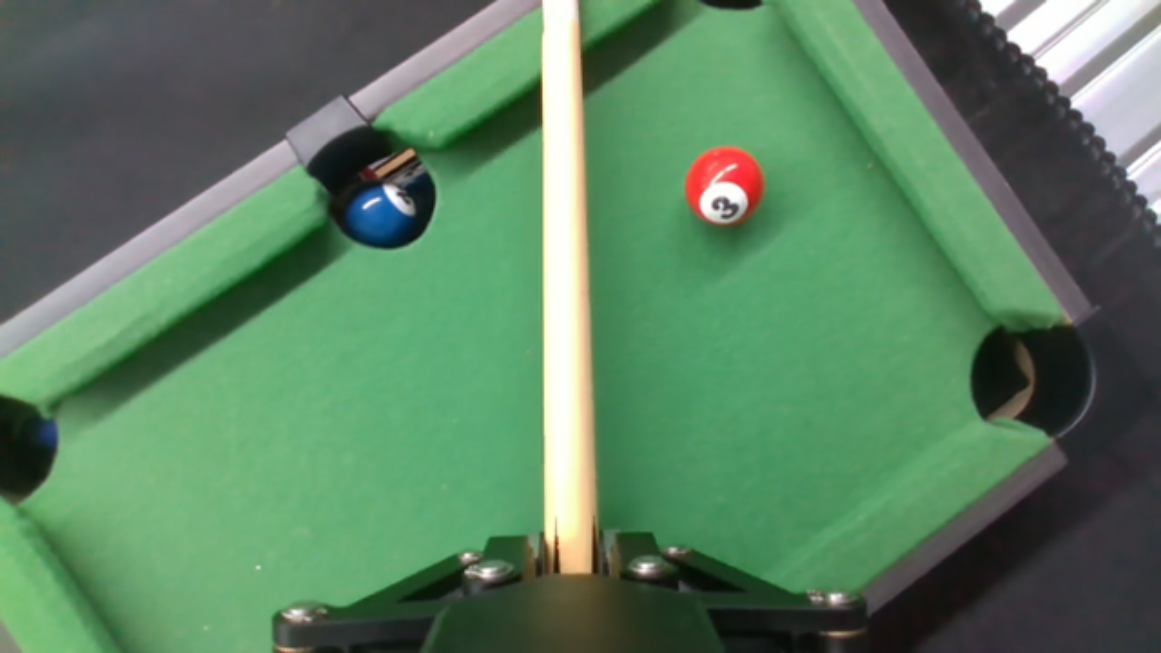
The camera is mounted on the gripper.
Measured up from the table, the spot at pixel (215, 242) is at 1.6 cm.
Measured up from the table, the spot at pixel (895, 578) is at 1.6 cm.
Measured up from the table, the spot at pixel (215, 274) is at 1.5 cm.
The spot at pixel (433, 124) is 1.6 cm above the table.
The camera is 27.8 cm above the table.
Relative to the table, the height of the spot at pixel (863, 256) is 0.0 cm.
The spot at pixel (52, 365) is 1.6 cm above the table.
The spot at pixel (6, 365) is 1.6 cm above the table.
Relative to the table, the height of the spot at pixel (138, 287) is 1.6 cm.
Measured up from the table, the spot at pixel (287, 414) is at 0.0 cm.
